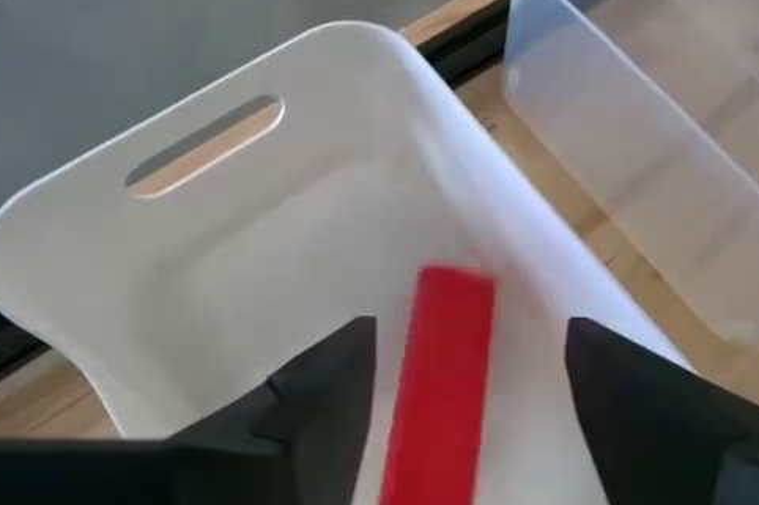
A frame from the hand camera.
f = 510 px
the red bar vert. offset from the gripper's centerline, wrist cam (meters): down 0.055
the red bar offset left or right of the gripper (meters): left 0.008
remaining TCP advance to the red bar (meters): 0.061
